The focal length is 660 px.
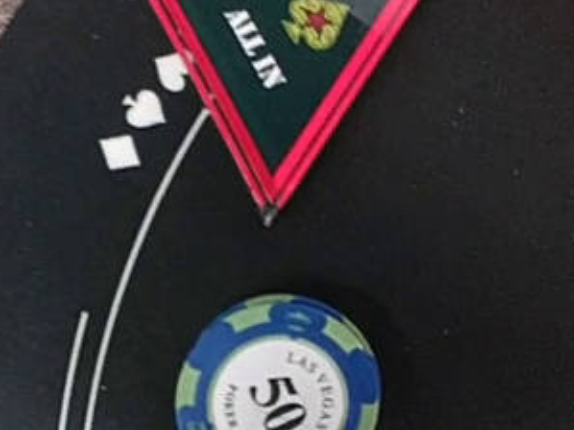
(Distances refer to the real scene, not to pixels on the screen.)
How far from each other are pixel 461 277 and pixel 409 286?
0.012 metres

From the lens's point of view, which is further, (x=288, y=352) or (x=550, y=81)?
(x=550, y=81)

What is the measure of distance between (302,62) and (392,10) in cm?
2.4

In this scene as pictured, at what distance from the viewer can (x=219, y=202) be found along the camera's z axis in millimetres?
139

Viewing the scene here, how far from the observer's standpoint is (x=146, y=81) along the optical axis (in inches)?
5.48

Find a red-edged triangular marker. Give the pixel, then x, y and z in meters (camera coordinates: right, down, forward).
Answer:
(275, 39), at (-0.002, -0.038, 0.139)

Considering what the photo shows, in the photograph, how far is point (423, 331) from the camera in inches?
5.52

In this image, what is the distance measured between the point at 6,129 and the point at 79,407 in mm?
64

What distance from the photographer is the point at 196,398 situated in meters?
0.122

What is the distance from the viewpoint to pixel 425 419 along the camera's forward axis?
0.139 metres

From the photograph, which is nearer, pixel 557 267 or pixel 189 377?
pixel 189 377

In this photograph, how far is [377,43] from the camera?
140 millimetres

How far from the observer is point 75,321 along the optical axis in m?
0.135

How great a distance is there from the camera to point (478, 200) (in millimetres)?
143

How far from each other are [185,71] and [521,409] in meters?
0.106

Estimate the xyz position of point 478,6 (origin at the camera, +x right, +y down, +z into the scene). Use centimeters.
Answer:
(4.6, -4.9, 14.6)

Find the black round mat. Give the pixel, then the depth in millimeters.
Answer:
[525,233], 143 millimeters

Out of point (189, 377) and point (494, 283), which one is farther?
point (494, 283)

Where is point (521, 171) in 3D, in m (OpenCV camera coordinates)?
(0.053, -0.011, 0.144)
